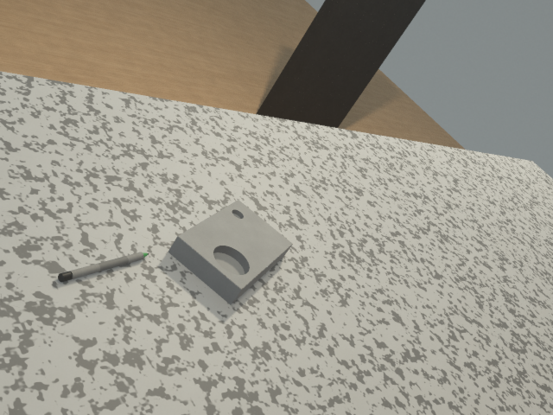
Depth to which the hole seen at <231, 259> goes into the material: 0.010 m
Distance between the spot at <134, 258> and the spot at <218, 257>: 0.091 m
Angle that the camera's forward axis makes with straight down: 63 degrees
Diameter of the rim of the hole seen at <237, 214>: 0.014 m
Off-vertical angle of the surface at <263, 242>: 90 degrees
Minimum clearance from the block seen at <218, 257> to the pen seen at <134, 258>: 0.026 m
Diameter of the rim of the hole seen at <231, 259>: 0.040 m
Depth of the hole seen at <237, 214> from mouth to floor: 0.006 m
